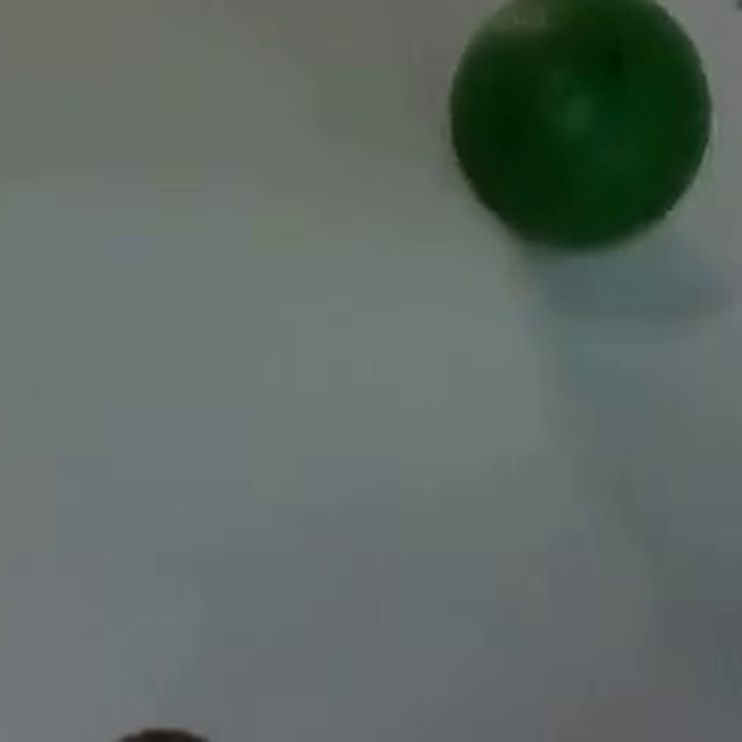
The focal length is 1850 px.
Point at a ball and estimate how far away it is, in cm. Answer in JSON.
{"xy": [578, 111], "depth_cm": 30.6}
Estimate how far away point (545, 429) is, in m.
0.319
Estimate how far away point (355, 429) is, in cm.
31.5
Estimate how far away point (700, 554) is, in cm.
31.2
